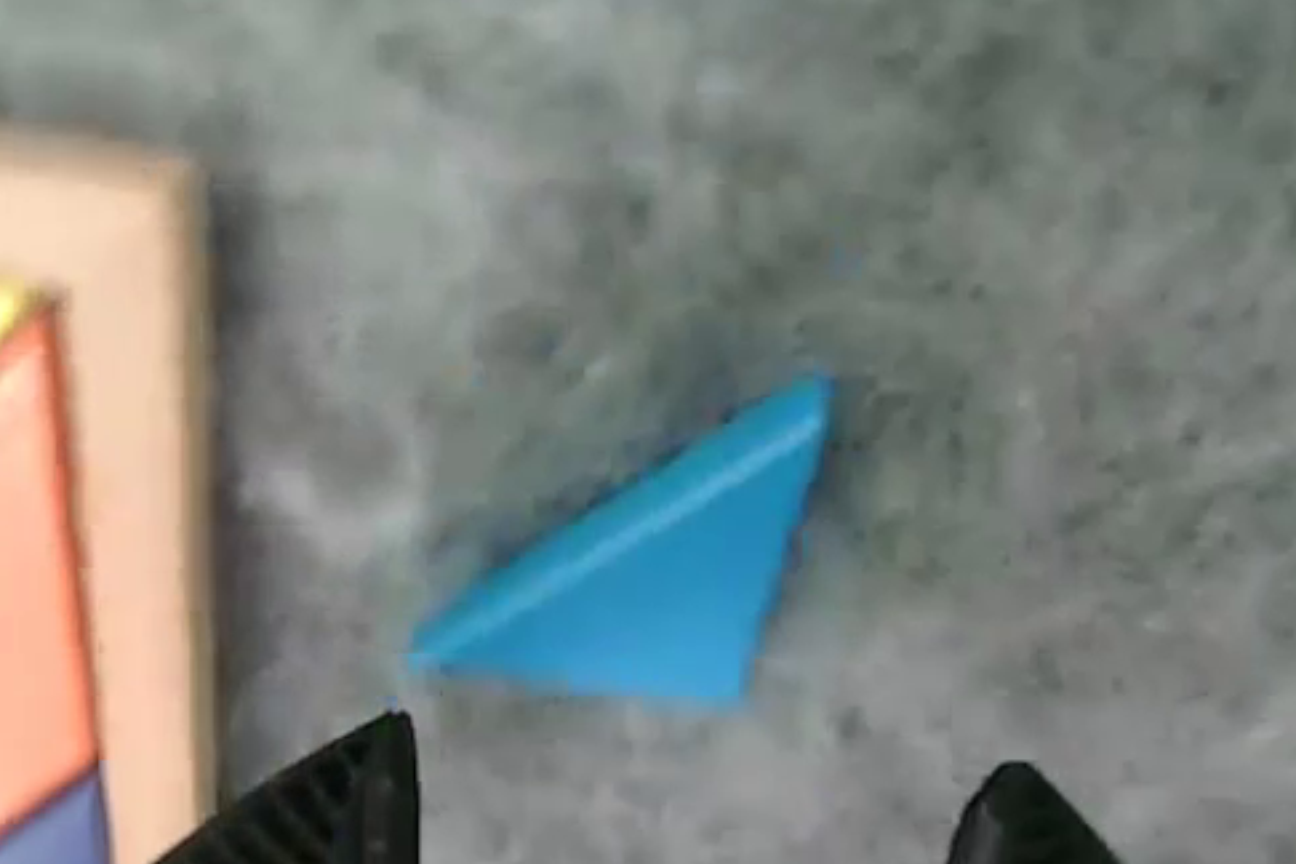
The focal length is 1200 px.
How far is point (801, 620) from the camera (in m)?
0.128
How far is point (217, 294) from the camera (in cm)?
11.2
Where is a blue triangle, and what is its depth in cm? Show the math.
Position in the image: (657, 585)
Opposite edges: (606, 502), (737, 696)
Apparent span = sqrt((737 - 606)**2 + (696 - 502)**2) = 234 px
Physical span ~ 2.5 cm
Distance = focal length * physical span / apparent span = 1200 * 2.5 / 234 = 12.8 cm
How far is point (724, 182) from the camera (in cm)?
10.4
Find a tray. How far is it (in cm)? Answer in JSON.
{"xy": [161, 412], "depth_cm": 10.8}
